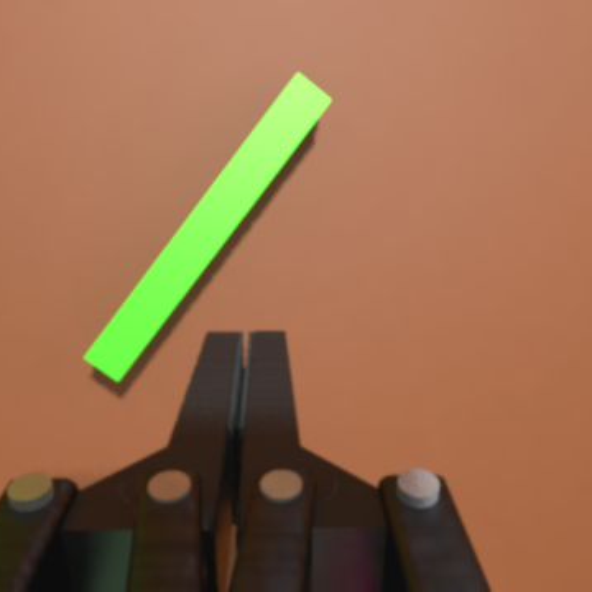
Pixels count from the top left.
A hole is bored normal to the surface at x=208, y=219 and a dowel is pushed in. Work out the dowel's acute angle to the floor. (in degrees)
Approximately 90°.

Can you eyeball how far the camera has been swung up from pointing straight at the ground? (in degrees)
Approximately 9°.

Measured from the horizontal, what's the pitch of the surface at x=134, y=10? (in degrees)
Approximately 0°.

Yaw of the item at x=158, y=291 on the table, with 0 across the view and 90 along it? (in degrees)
Approximately 53°.

